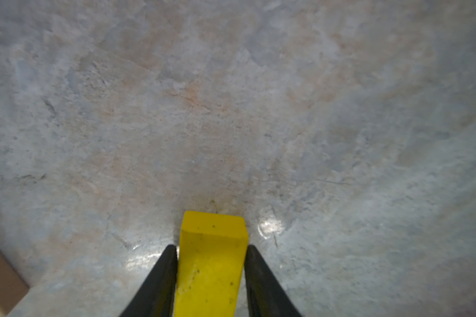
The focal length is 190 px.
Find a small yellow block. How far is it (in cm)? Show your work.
Position in the image: (214, 238)
Endpoints: (178, 263), (242, 268)
Size in the image = √((242 − 178)² + (268 − 263)²) = 64 px
True size ≈ 2.8 cm
Depth = focal length × true size ÷ size in the image = 190 × 2.8 ÷ 64 = 8.3 cm
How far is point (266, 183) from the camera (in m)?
0.09
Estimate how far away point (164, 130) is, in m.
0.09
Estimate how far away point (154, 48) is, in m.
0.08
